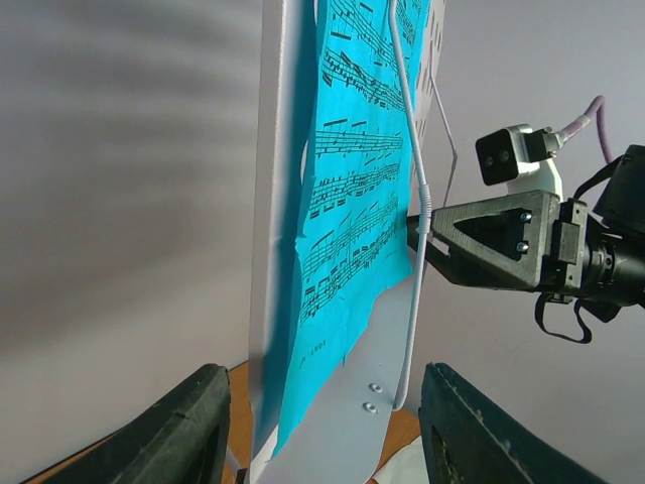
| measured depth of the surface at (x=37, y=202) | 431 millimeters |
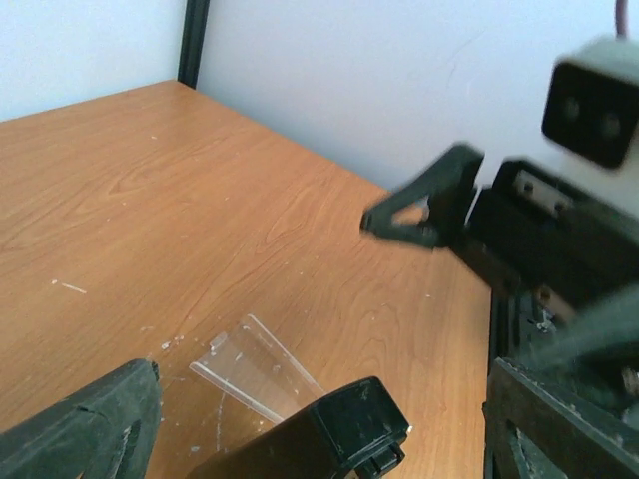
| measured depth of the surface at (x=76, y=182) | 476 millimeters |
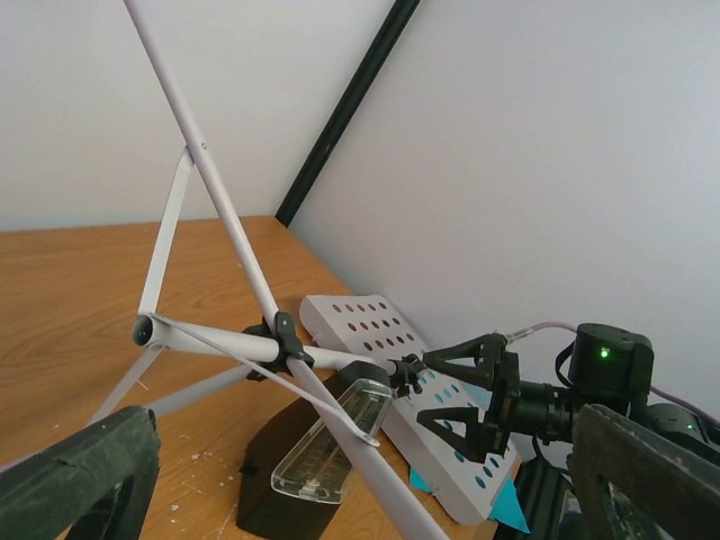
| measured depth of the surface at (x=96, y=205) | 638 millimeters |
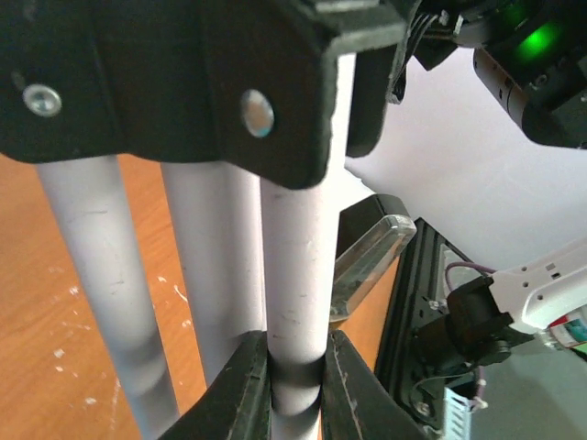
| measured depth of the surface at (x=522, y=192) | 643 millimeters |
